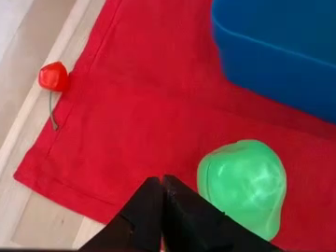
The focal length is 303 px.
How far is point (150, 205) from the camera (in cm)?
8.1
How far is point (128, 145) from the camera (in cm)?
22.4
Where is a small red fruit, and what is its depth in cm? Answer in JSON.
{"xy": [52, 76], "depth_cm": 24.0}
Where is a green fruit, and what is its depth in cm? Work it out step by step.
Pixel: (246, 185)
Endpoints: (209, 153), (282, 205)
Size in pixels = √((282 - 209)² + (205 - 153)²) = 90 px
Physical size ≈ 4.8 cm
Distance from the camera = focal length × physical size / size in pixels = 303 × 4.8 / 90 = 16.2 cm
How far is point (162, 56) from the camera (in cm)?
24.4
